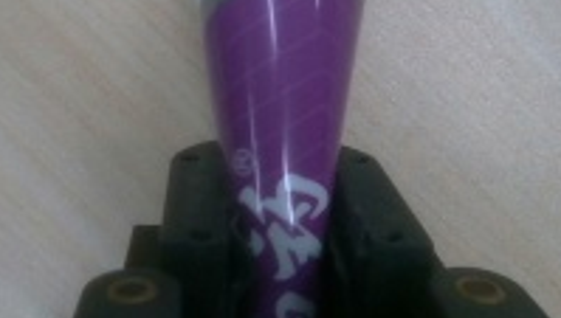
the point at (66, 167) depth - 11.4 cm.
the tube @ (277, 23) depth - 7.5 cm.
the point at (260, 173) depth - 7.7 cm.
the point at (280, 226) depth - 7.8 cm.
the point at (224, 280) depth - 7.1 cm.
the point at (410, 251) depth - 7.3 cm.
